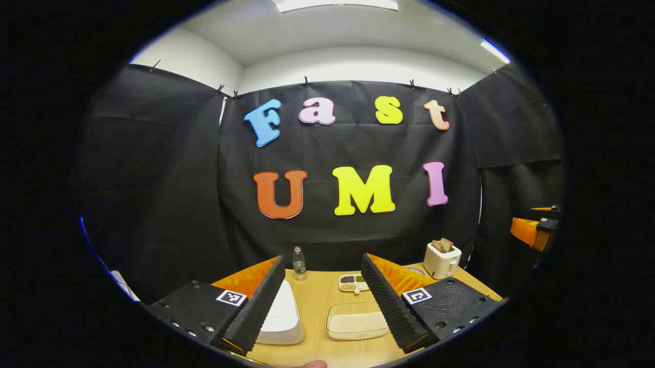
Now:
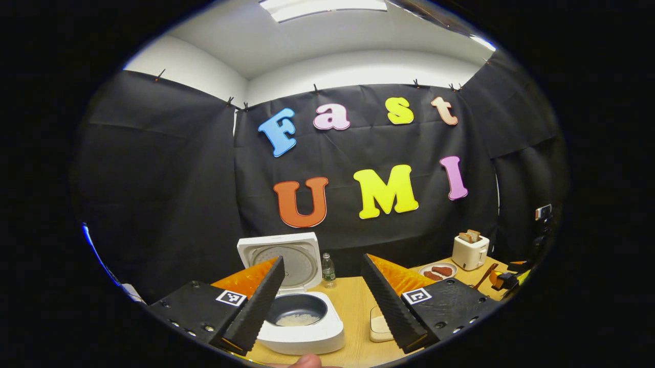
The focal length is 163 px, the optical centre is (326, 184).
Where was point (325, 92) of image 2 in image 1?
[315, 85]
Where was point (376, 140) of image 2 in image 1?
[360, 138]
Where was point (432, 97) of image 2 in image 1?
[426, 100]
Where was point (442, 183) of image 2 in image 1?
[423, 188]
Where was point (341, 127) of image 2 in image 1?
[325, 121]
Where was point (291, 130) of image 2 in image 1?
[276, 121]
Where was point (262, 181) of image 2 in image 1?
[243, 169]
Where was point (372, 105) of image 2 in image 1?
[361, 102]
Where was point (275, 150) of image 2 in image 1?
[258, 139]
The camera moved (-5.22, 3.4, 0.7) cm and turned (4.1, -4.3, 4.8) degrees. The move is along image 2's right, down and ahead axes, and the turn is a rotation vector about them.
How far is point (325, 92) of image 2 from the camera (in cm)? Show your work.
In image 1: (315, 85)
Lens distortion: too large to triangulate
Depth by eye ~ 97.6 cm
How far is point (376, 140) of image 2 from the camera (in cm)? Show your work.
In image 1: (360, 138)
Lens distortion: too large to triangulate
Depth by eye ~ 85.5 cm
